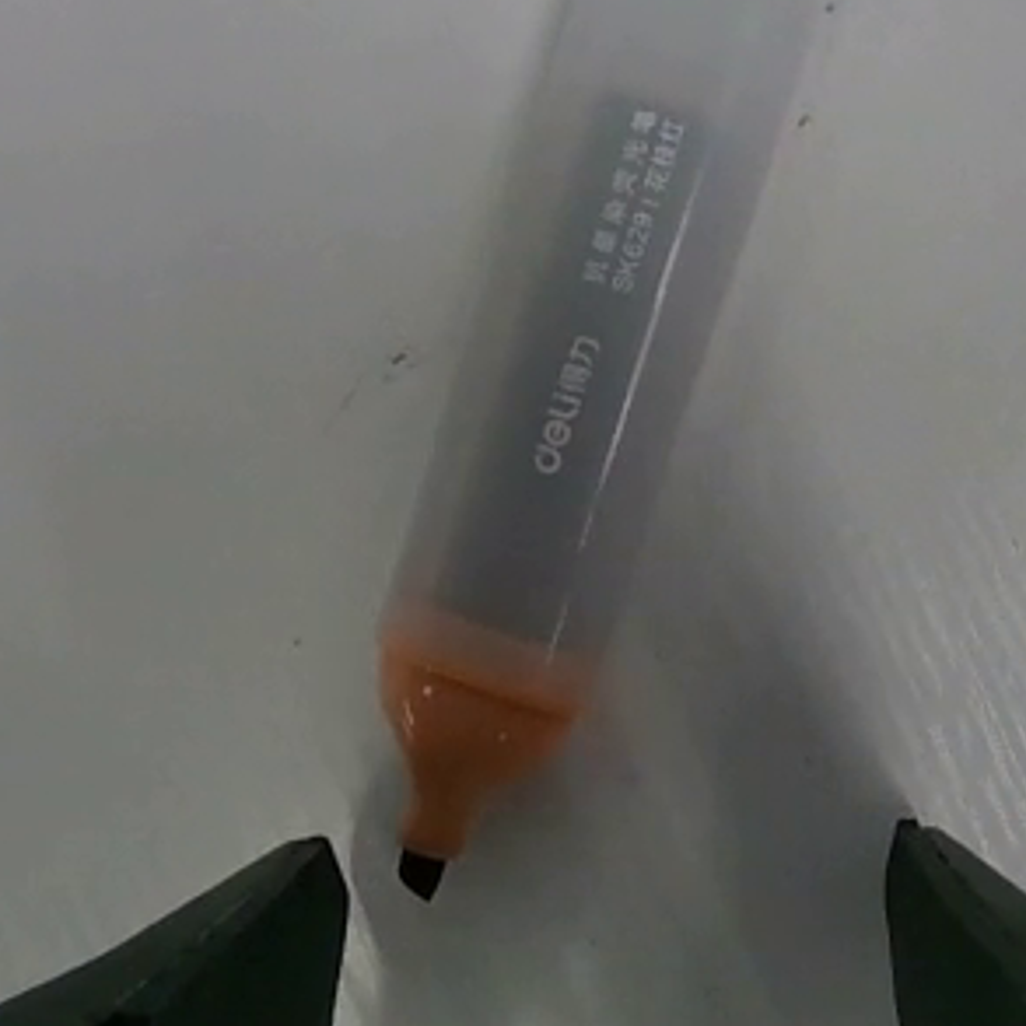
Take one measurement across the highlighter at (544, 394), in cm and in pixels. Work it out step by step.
Real span ≈ 2.4 cm
Opposite edges: (460, 366), (672, 437)
Span in the image = √((672 − 460)² + (437 − 366)²) = 224 px
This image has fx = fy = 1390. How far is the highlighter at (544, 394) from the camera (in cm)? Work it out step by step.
Distance from the camera = focal length × real span / span in the image = 1390 × 2.4 / 224 = 14.9 cm
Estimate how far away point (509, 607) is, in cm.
14.8
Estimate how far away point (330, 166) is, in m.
0.148
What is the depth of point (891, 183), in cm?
14.1
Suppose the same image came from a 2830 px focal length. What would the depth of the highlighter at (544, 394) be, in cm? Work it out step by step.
Distance from the camera = focal length × real span / span in the image = 2830 × 2.4 / 224 = 30.3 cm
